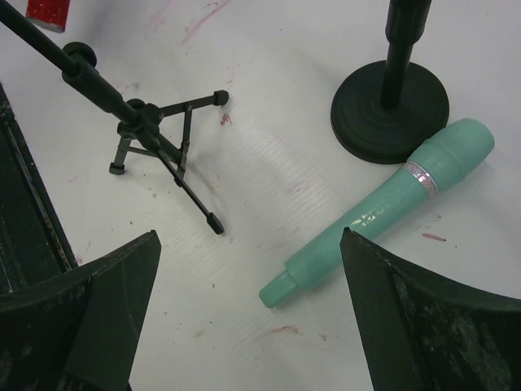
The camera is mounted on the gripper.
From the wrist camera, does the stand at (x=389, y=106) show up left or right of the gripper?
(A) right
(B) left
A
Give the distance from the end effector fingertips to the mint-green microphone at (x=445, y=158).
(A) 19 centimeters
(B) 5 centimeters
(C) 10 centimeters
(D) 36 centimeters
A
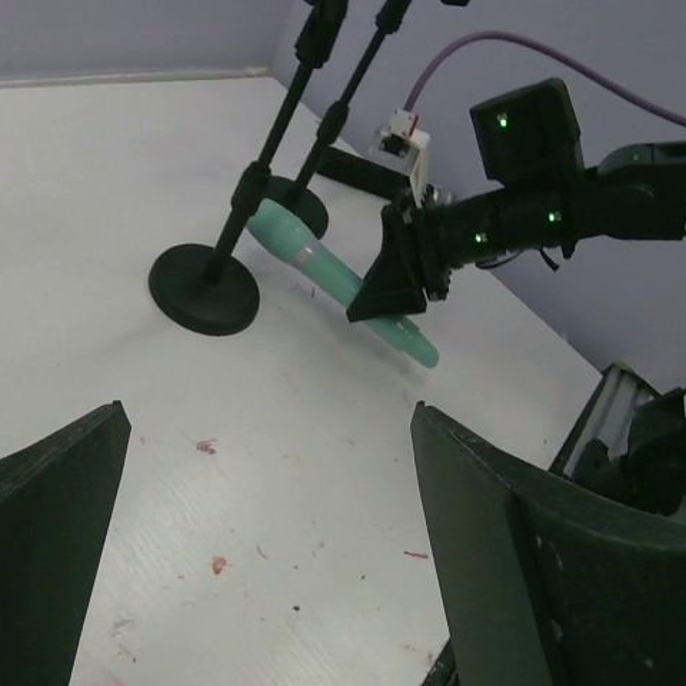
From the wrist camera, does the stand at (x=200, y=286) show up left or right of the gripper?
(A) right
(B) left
B
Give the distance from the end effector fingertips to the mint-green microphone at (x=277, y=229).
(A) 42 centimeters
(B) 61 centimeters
A
